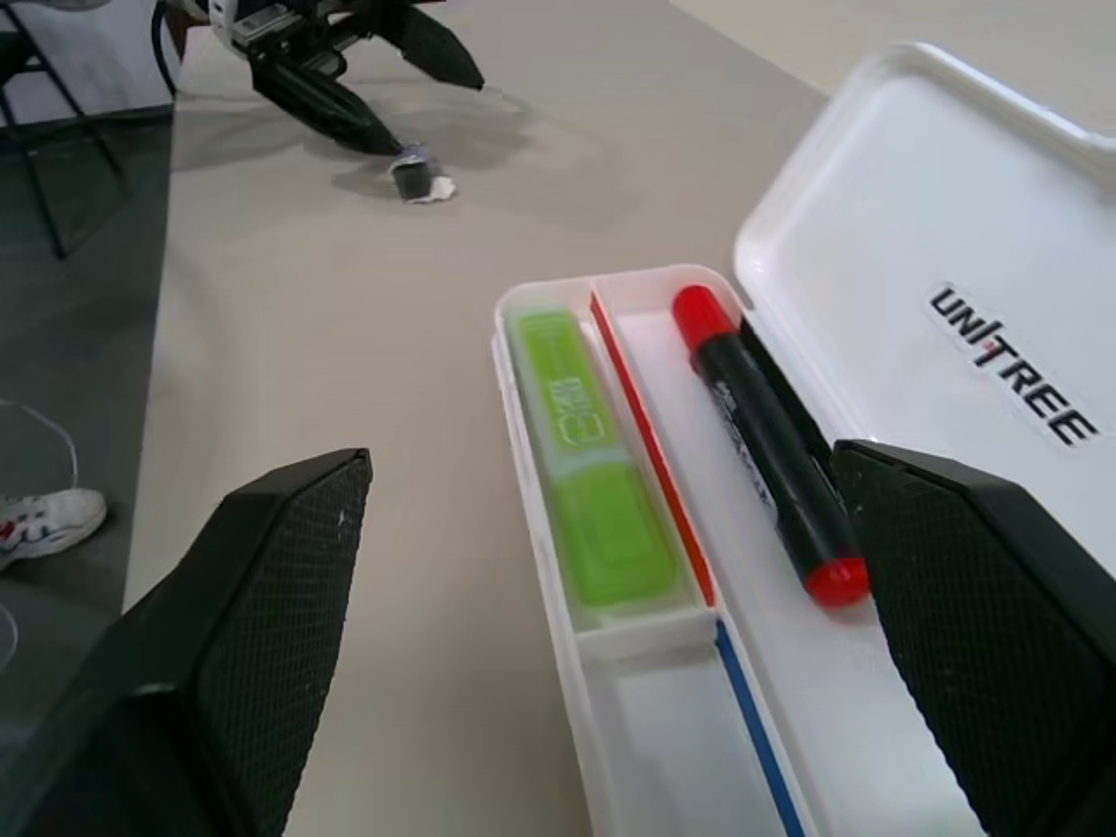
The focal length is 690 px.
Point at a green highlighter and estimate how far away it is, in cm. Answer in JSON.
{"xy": [611, 539], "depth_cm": 18.1}
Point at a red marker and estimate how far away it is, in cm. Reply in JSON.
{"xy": [811, 522], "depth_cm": 18.2}
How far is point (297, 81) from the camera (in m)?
0.334
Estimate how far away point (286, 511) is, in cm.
7.4
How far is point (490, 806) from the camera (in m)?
0.152
